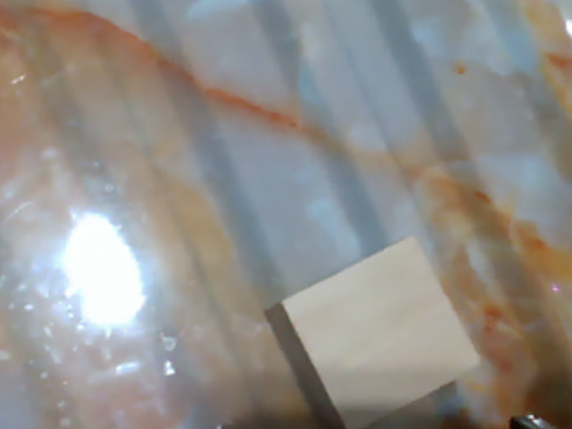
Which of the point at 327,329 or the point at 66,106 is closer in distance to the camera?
the point at 327,329

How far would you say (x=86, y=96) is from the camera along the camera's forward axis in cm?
30.1

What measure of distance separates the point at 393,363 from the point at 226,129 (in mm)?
114

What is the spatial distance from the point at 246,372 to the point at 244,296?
2.9cm

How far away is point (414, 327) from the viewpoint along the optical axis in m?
0.257

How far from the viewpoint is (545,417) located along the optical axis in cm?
30.9

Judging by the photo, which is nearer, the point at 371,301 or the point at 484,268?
the point at 371,301

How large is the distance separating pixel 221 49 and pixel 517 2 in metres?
0.125

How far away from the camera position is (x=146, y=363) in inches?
11.32

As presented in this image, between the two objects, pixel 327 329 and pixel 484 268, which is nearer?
pixel 327 329

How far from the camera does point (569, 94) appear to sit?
13.11 inches

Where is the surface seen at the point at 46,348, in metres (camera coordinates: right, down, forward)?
(-0.088, 0.049, 0.283)

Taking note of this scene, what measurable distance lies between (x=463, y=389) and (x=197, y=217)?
12.2cm

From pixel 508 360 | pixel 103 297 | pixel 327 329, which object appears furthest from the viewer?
pixel 508 360

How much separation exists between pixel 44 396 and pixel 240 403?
0.072 metres

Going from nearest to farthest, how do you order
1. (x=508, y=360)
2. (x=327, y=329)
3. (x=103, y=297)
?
1. (x=327, y=329)
2. (x=103, y=297)
3. (x=508, y=360)

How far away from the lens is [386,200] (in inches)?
12.33

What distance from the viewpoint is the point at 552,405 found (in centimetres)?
31.0

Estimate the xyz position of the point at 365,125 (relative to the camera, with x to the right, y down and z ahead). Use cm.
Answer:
(3.2, -3.5, 31.7)

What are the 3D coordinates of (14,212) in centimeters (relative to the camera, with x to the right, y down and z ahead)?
(-10.1, -0.1, 28.9)

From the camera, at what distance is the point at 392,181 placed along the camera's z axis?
1.033 ft

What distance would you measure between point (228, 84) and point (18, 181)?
0.089 metres

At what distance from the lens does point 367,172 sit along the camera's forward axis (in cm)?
31.4
